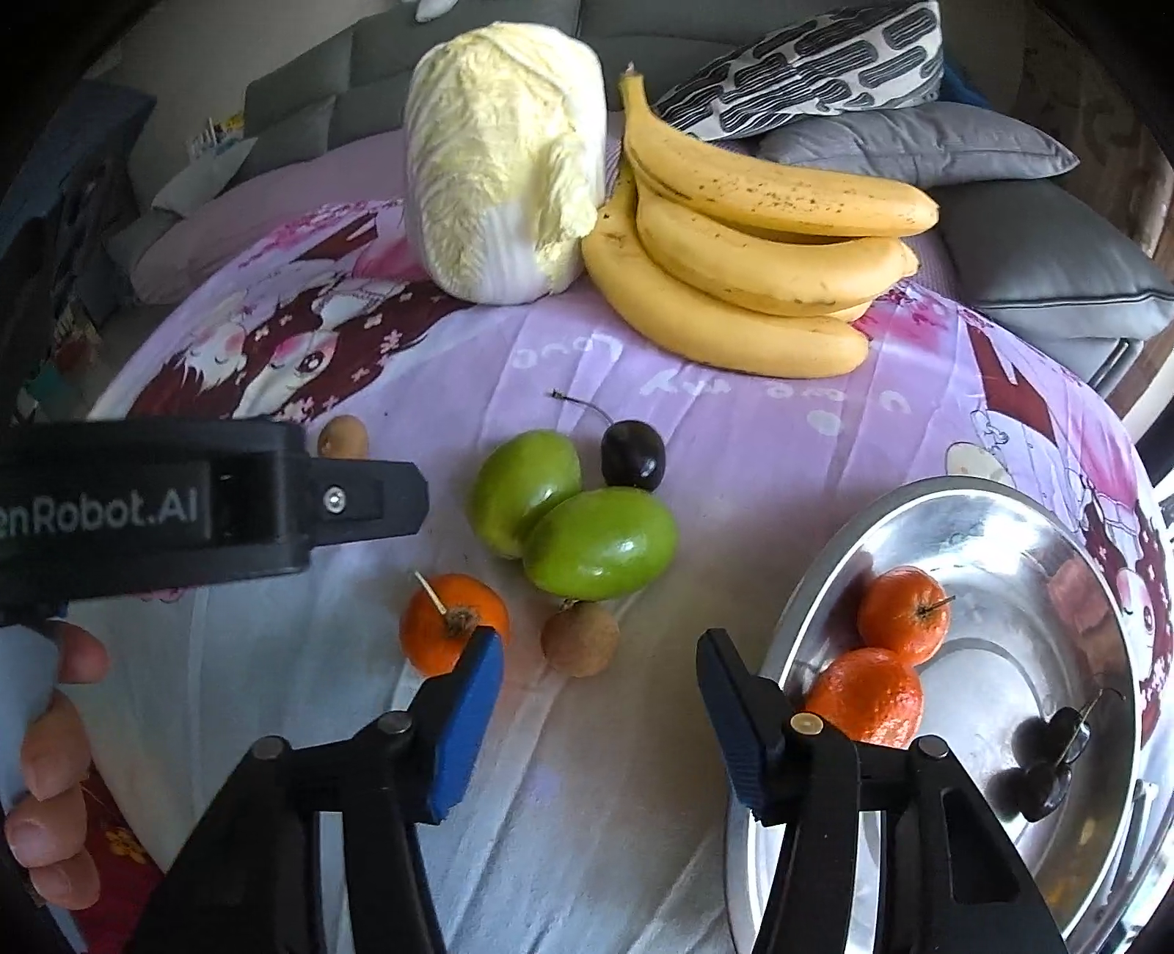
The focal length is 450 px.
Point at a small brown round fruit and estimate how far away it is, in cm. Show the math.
Pixel: (580, 637)
Opposite edges: (547, 660), (616, 621)
Apparent size = √((616 - 547)² + (660 - 621)²) = 79 px
Physical size ≈ 2.5 cm
Depth = focal length · physical size / apparent size = 450 · 2.5 / 79 = 14.2 cm
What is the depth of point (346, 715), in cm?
13.6
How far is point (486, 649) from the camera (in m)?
0.100
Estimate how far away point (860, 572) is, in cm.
14.0
